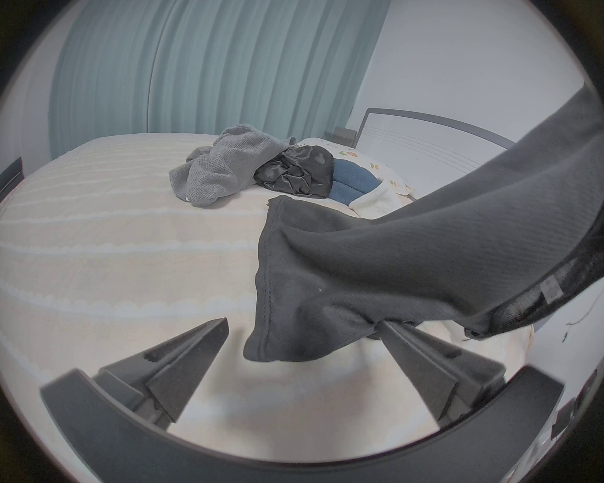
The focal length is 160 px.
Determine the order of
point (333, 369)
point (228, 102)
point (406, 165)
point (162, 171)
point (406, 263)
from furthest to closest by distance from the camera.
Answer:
point (228, 102) > point (406, 165) > point (162, 171) > point (333, 369) > point (406, 263)

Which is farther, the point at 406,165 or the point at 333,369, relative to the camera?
the point at 406,165

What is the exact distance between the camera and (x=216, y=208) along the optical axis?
9.20 inches

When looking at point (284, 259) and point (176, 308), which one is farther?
point (284, 259)

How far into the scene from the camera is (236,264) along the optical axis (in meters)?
0.165

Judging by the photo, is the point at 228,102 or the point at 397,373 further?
the point at 228,102

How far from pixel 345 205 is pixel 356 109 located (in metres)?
1.353

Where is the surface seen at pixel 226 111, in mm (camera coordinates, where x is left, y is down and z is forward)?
(587, -1018, 995)

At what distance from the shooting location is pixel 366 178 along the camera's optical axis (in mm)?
338

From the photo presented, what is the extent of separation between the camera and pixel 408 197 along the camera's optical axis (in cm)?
70.5

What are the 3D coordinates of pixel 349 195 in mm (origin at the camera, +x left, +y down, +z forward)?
(-113, -109, 368)

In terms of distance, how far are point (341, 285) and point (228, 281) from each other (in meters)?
0.104

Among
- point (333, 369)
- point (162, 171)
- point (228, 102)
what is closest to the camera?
point (333, 369)

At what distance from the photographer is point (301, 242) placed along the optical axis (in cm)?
15.5

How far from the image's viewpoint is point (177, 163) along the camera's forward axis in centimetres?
34.0

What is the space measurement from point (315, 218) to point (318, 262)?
96 mm

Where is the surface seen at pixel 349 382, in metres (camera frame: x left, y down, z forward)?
(-0.038, 0.112, 0.101)

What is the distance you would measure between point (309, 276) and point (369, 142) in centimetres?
118.7

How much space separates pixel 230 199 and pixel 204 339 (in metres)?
0.242

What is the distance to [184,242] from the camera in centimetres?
16.5

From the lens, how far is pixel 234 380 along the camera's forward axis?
0.281 ft

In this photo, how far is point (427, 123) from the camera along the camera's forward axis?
571mm

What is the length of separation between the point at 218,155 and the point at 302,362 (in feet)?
0.928
